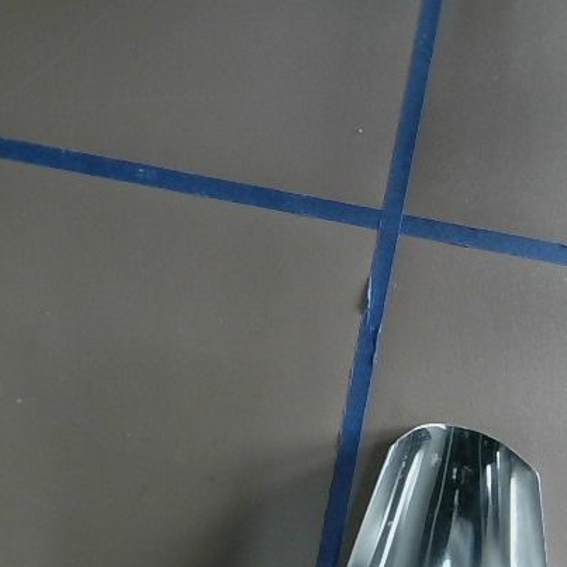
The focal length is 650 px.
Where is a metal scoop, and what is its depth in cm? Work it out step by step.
Location: (442, 505)
Opposite edges: (353, 549), (543, 549)
Size in pixels = 543 - 353 = 190 px
Physical size ≈ 9.0 cm
Depth = focal length * physical size / size in pixels = 650 * 9.0 / 190 = 30.8 cm
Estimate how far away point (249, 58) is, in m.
0.32
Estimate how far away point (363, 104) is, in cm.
32.0
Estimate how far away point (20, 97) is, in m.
0.31
